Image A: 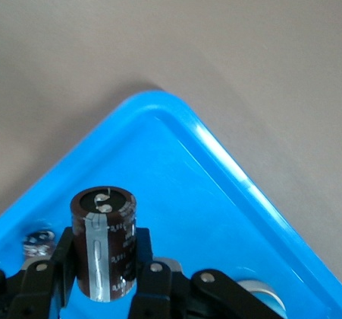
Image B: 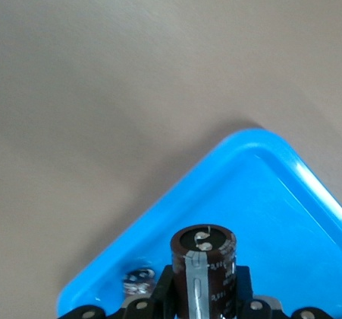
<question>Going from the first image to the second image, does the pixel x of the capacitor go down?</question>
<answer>No.</answer>
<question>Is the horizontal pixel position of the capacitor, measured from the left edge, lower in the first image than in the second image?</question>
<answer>Yes.</answer>
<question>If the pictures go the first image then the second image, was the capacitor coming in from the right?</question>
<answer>No.</answer>
